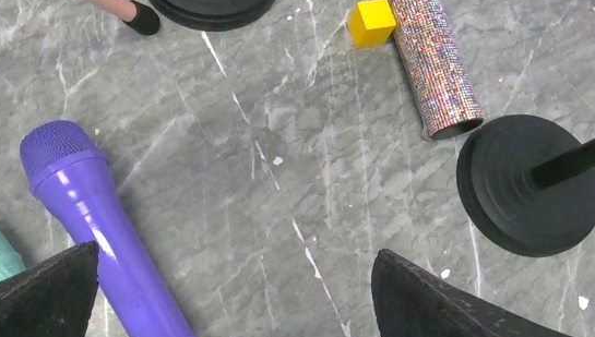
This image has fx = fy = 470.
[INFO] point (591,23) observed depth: 448 millimetres.
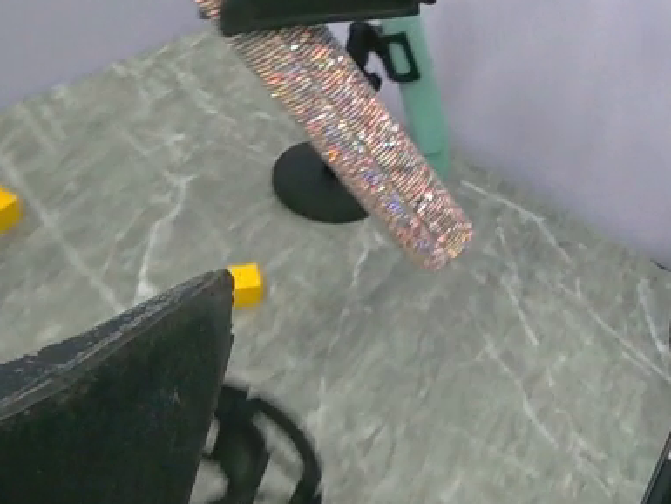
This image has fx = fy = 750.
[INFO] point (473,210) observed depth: 796 millimetres.
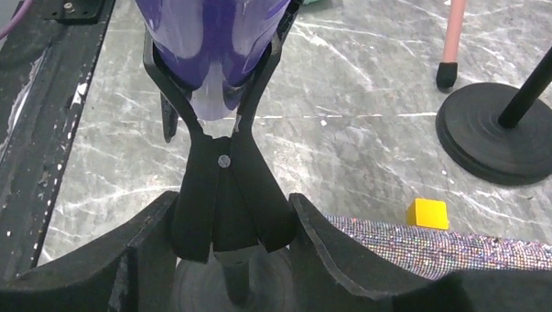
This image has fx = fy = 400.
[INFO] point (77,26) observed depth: 484 millimetres.
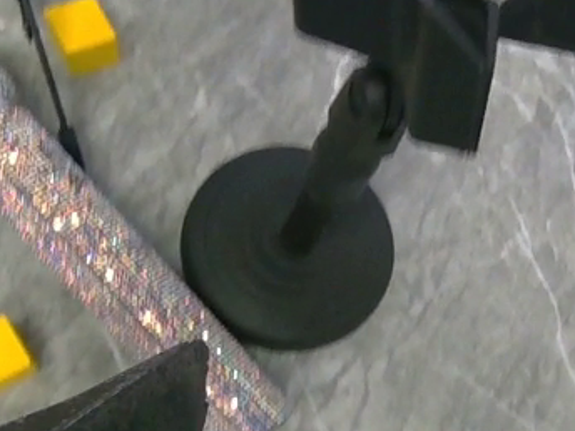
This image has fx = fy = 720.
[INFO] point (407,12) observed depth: 180 millimetres.
